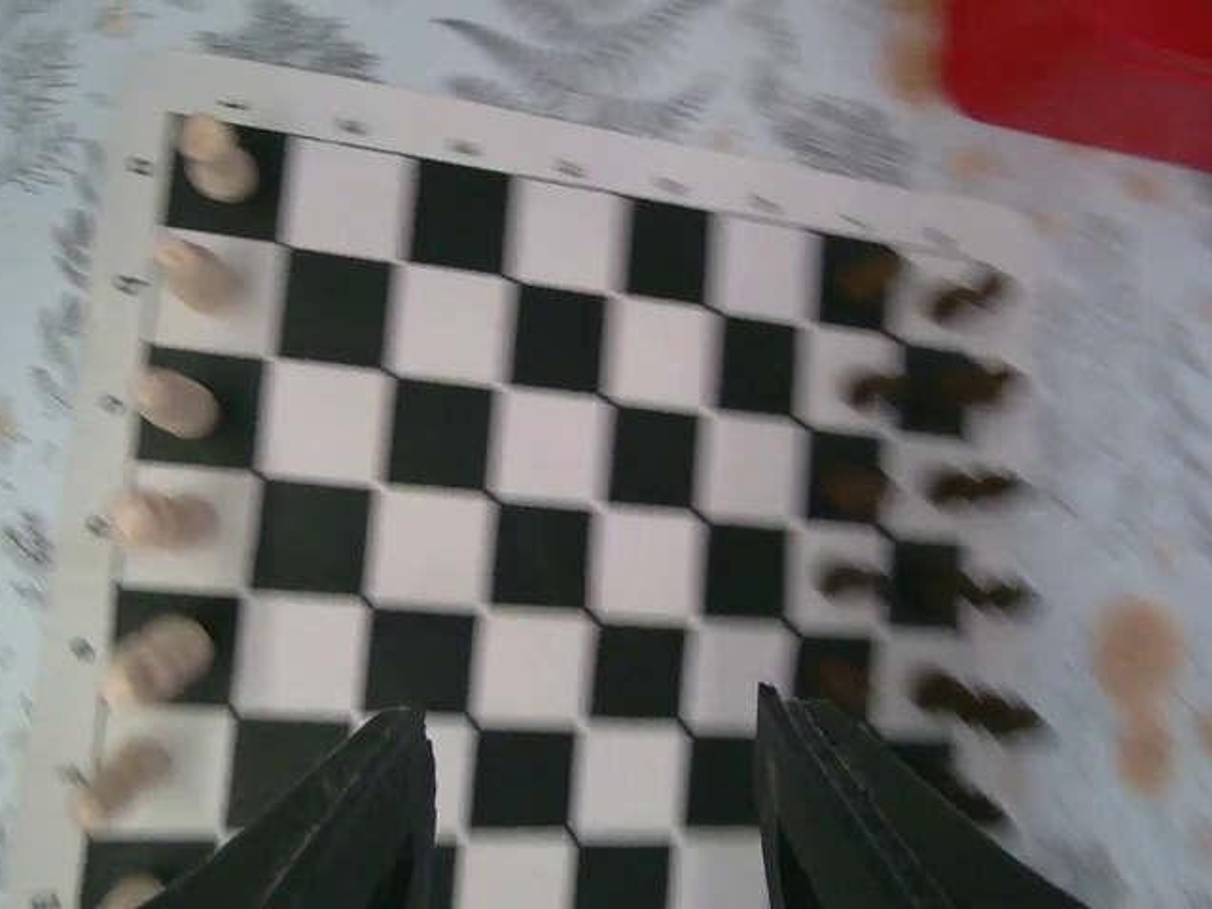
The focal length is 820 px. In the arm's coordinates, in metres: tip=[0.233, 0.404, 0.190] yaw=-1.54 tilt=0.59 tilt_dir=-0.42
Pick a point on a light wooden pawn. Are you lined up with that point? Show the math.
Light wooden pawn: at (133, 767)
Going straight down, the gripper lands at: (467, 610)
Error right in the picture ≈ -0.095 m
Error up in the picture ≈ -0.041 m
Picture right, in the arm's axes = (cos(yaw), sin(yaw)) = (cos(-1.54), sin(-1.54)) = (0.031, -1.000)
Picture up, in the arm's axes = (-sin(yaw), cos(yaw)) = (1.000, 0.031)
Move = error right × picture right + error up × picture up = -0.095 × (0.031, -1.000) + (-0.041) × (1.000, 0.031) = (-0.044, 0.094) m
New position = tip + move = (0.233, 0.404) + (-0.044, 0.094) = (0.189, 0.498) m
Distance to move = √((-0.044)² + 0.094²) = 0.104 m
Lined up (within 0.02 m)? 0.104 ≥ 0.02, so no
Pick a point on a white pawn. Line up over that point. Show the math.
White pawn: at (177, 406)
Going straight down, the gripper lands at: (467, 610)
Error right in the picture ≈ -0.082 m
Error up in the picture ≈ 0.061 m
Picture right, in the arm's axes = (cos(yaw), sin(yaw)) = (cos(-1.54), sin(-1.54)) = (0.031, -1.000)
Picture up, in the arm's axes = (-sin(yaw), cos(yaw)) = (1.000, 0.031)
Move = error right × picture right + error up × picture up = -0.082 × (0.031, -1.000) + 0.061 × (1.000, 0.031) = (0.058, 0.084) m
New position = tip + move = (0.233, 0.404) + (0.058, 0.084) = (0.291, 0.488) m
Distance to move = √(0.058² + 0.084²) = 0.102 m
Lined up already (within 0.02 m)? 0.102 ≥ 0.02, so no
